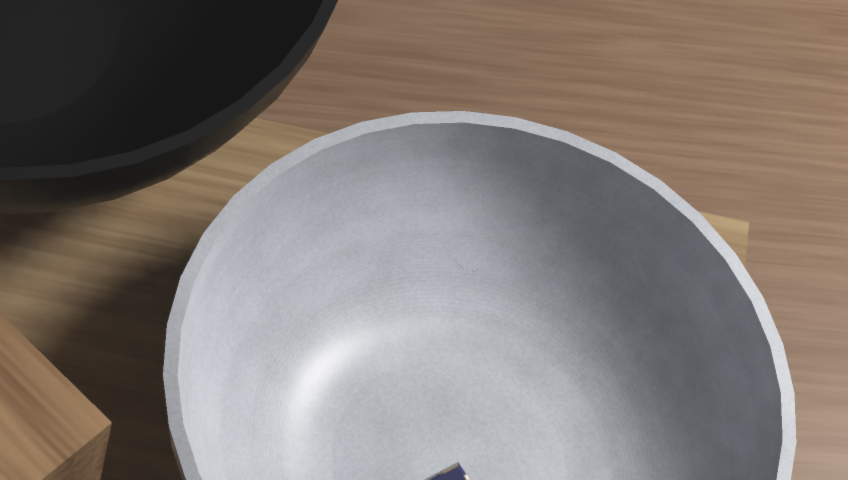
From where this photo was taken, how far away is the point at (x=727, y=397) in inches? 25.8 inches
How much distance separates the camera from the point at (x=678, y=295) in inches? 26.2 inches
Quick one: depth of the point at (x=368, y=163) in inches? 26.0 inches
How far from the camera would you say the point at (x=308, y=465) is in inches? 25.7 inches
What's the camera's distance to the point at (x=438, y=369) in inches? 26.4 inches
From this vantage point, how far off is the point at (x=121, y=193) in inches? 25.0 inches
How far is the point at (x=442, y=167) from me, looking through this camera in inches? 26.3 inches
